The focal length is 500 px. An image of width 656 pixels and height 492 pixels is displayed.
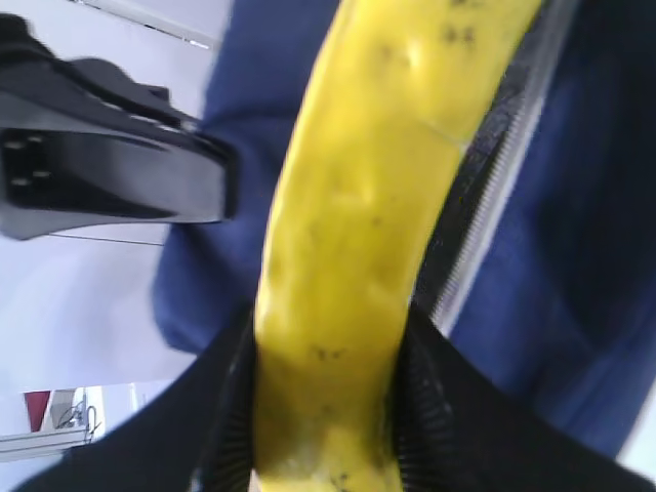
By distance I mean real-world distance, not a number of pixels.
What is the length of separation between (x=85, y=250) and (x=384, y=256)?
966mm

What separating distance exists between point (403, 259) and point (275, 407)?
0.037m

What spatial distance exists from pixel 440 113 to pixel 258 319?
0.050m

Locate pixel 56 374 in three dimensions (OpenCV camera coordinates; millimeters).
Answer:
(-556, 300, 1032)

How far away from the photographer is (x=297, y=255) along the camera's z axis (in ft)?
0.295

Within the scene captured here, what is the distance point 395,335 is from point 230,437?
3.4 centimetres

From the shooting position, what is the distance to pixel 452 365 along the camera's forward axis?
8.7cm

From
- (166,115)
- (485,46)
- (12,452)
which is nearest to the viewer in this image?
(485,46)

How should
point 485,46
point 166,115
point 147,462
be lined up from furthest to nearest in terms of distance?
point 166,115, point 485,46, point 147,462

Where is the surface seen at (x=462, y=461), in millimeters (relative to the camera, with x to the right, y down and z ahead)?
(16, 28, 61)

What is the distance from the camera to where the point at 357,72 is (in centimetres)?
8.4

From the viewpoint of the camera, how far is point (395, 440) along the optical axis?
4.13 inches

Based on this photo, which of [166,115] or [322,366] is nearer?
[322,366]

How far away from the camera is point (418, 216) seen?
0.293ft

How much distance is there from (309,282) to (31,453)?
3.152 m

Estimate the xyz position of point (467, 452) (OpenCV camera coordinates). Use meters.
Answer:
(0.017, 0.028, 0.063)

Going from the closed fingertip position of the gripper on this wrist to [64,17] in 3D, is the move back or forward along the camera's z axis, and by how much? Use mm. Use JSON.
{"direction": "forward", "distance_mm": 644}

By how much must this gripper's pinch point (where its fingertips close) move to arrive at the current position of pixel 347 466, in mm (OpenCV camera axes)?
(5, 20, -25)

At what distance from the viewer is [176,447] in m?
0.065

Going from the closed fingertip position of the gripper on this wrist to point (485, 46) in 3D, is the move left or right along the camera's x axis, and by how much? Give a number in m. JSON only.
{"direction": "right", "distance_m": 0.026}

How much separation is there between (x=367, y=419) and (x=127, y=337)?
1134mm

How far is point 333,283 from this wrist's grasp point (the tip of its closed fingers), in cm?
3.5

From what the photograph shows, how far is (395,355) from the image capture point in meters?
0.097

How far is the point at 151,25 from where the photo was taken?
826 mm

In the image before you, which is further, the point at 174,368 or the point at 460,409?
the point at 174,368

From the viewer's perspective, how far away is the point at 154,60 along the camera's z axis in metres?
0.851

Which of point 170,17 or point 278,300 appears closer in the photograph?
point 278,300
